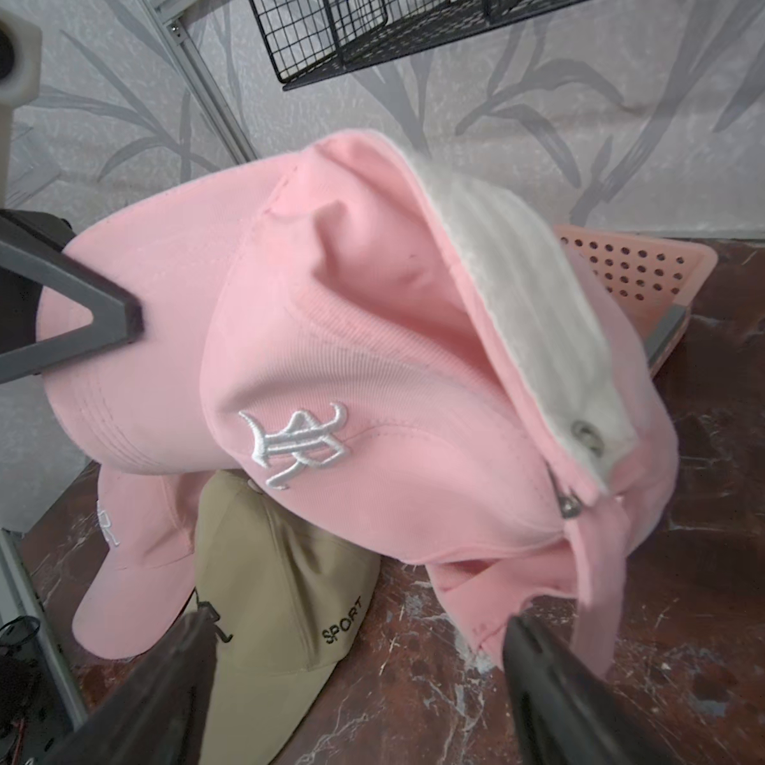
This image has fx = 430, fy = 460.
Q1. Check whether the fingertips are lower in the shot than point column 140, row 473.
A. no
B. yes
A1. B

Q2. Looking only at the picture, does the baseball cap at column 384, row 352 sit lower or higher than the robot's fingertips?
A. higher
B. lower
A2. A

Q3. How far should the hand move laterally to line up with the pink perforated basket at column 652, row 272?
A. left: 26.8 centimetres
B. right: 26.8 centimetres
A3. B

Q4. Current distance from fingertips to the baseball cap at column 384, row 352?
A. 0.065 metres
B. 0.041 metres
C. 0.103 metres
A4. A

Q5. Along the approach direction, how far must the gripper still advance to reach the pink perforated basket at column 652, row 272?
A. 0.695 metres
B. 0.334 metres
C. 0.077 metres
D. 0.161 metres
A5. B

